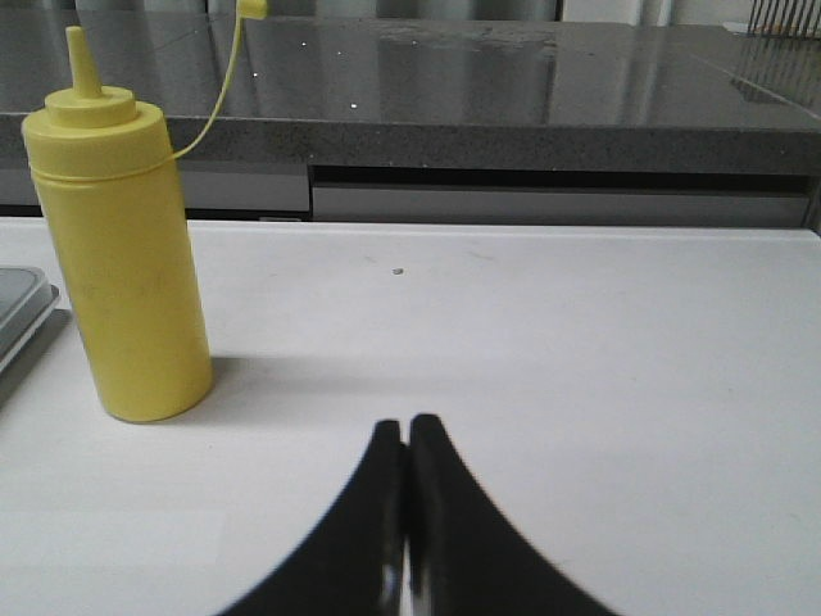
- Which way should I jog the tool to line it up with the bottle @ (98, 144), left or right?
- left
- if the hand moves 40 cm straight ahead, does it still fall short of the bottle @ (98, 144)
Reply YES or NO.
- NO
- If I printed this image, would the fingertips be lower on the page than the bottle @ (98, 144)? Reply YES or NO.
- YES
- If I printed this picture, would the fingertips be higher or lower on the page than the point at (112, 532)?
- higher
